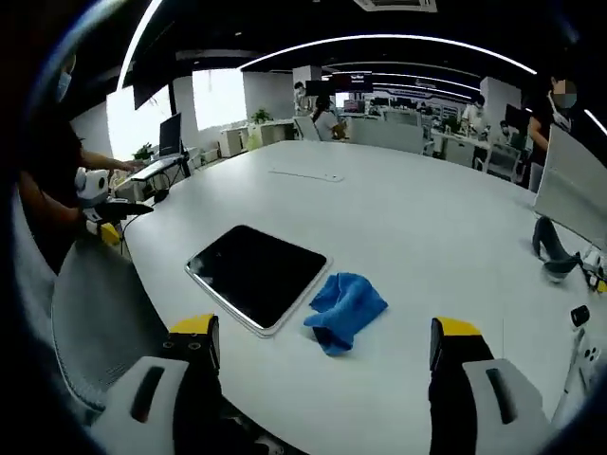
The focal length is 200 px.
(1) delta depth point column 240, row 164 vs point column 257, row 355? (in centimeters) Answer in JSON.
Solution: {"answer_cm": 69.5}
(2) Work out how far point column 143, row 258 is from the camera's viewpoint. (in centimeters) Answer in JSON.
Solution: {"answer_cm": 34.3}
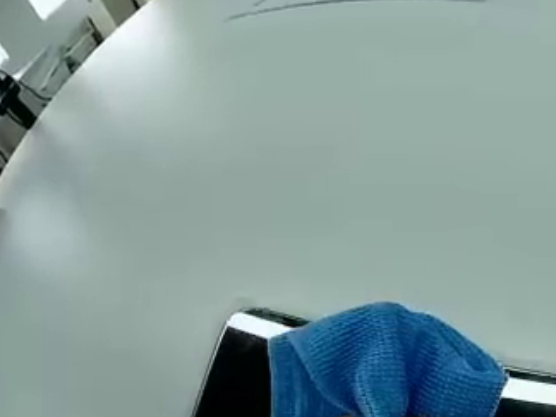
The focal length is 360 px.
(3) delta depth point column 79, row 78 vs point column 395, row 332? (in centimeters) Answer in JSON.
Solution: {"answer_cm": 50.7}
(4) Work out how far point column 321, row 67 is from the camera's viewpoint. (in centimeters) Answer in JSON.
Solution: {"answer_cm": 26.6}
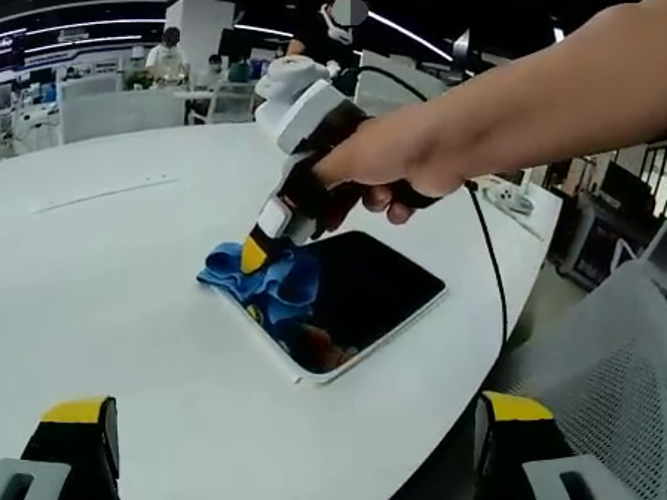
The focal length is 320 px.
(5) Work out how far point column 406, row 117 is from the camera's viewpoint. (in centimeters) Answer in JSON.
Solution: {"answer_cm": 19.1}
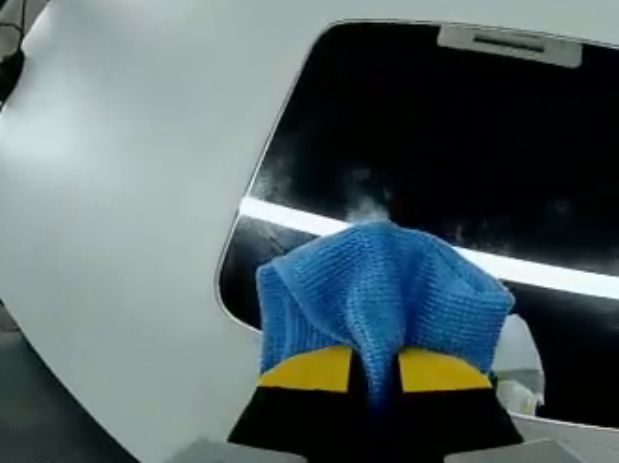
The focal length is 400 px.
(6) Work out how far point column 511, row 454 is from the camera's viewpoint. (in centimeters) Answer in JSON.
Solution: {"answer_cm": 5.9}
